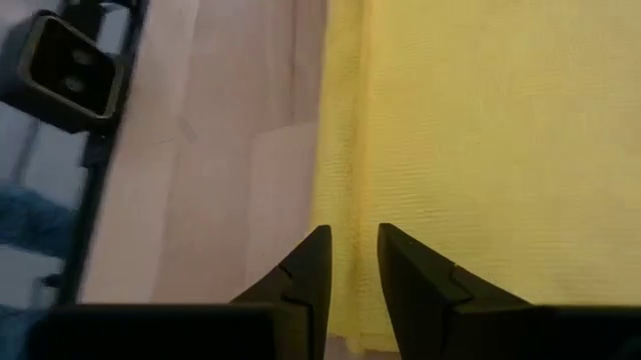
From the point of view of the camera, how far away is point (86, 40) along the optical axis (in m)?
0.182

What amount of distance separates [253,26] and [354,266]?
0.153 metres

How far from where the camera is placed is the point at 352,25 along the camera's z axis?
0.158 meters

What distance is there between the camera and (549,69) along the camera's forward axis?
122mm

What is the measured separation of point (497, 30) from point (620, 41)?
0.042 meters

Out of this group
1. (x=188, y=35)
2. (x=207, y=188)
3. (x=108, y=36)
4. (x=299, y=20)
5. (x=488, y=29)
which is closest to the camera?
(x=488, y=29)

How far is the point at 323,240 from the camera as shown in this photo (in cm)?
9.1

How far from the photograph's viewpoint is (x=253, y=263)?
139mm

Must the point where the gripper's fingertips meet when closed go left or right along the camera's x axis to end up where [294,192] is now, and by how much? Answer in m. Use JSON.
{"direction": "left", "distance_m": 0.023}

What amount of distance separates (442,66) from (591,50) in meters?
0.053

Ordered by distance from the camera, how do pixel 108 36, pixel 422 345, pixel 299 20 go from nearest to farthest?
pixel 422 345
pixel 299 20
pixel 108 36

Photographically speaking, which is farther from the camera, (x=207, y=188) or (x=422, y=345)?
(x=207, y=188)

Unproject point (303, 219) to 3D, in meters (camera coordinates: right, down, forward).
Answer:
(-0.008, 0.016, 0.139)

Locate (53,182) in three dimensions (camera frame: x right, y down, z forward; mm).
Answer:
(-165, 0, 198)

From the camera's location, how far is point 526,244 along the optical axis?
0.105 metres

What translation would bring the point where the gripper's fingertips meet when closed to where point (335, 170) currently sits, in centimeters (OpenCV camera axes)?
(-0.5, -2.3, 2.3)

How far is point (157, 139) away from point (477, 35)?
16.9 centimetres

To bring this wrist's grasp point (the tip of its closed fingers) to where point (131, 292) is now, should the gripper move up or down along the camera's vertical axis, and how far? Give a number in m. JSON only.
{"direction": "down", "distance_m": 0.034}

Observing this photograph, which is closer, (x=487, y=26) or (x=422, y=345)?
(x=422, y=345)

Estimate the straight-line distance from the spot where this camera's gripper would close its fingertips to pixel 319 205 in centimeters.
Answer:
2.4

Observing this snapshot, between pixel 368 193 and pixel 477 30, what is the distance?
8.5 cm

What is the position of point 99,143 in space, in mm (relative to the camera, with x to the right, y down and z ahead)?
(-132, -23, 192)

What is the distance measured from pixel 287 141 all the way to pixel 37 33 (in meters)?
0.136

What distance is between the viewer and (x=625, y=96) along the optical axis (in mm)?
113

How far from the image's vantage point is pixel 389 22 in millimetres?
150

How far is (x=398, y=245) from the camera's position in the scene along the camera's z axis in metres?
0.087

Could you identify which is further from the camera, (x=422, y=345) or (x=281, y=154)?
(x=281, y=154)
